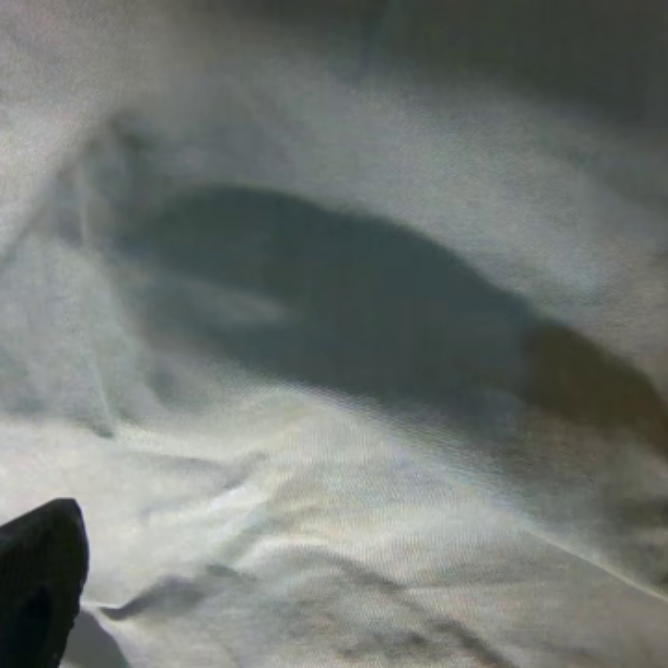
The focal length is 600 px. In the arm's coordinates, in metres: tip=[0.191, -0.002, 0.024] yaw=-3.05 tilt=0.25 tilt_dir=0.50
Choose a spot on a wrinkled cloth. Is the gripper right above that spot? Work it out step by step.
Wrinkled cloth: pixel (398, 288)
Where the gripper would land: (419, 426)
Offset right in the picture ≈ -0.006 m
Offset up in the picture ≈ 0.028 m
Picture right, in the arm's axes = (cos(yaw), sin(yaw)) = (cos(-3.05), sin(-3.05)) = (-0.996, -0.091)
Picture up, in the arm's axes = (-sin(yaw), cos(yaw)) = (0.091, -0.996)
Move = offset right * picture right + offset up * picture up = -0.006 * (-0.996, -0.091) + 0.028 * (0.091, -0.996) = (0.009, -0.027) m
Target = tip + move = (0.191, -0.002) + (0.009, -0.027) = (0.200, -0.029) m
Length of the move = sqrt(0.009^2 + (-0.027)^2) = 0.028 m
Lined up (within 0.02 m)? 0.028 >= 0.02, so no
